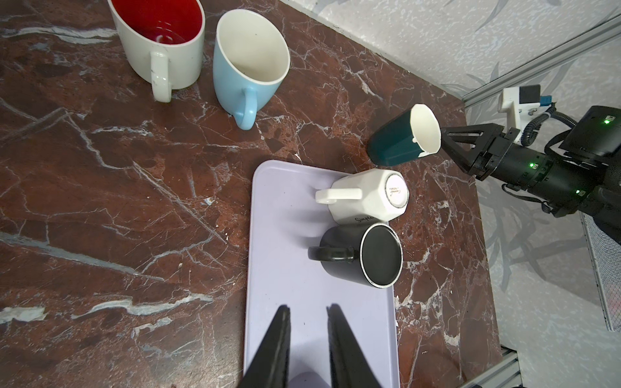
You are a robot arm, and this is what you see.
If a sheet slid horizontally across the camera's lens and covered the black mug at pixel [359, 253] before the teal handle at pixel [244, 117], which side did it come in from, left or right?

Right.

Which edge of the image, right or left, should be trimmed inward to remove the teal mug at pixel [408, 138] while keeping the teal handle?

Right.

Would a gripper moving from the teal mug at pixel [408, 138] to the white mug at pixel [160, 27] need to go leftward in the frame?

Yes.

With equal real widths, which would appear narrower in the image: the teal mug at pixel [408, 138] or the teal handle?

The teal mug.

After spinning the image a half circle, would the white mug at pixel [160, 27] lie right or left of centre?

Right.

